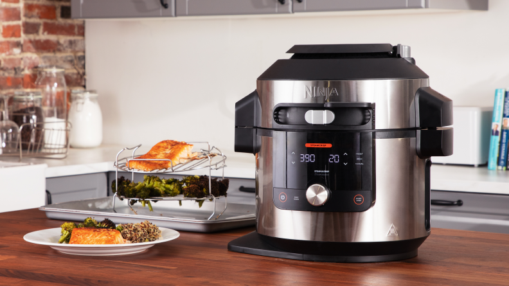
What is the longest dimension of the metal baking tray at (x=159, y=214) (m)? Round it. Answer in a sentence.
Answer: It's about 0.4 meters long.
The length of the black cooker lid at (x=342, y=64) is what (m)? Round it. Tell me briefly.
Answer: Estimated 0.3 meters.
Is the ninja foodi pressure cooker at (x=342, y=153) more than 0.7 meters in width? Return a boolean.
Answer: false
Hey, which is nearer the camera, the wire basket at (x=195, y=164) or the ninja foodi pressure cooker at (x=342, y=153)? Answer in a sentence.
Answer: The closer one is the ninja foodi pressure cooker.
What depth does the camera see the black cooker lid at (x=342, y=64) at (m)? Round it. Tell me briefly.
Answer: Close to 1.5 meters.
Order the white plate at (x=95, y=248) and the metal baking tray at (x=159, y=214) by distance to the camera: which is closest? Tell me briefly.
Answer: the white plate
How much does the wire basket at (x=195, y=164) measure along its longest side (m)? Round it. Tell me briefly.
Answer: About 0.2 meters.
